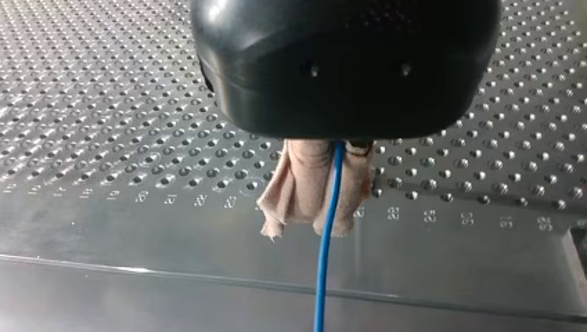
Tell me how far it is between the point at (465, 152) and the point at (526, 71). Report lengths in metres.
Roughly 0.112 metres.
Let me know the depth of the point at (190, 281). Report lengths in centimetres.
Roughly 22.3 centimetres.
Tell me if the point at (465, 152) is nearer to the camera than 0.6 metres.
Yes.
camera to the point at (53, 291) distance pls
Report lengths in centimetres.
Roughly 22.7 centimetres.
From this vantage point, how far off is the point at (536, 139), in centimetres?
Roughly 27.5 centimetres.
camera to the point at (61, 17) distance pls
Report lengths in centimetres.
Roughly 49.8 centimetres.
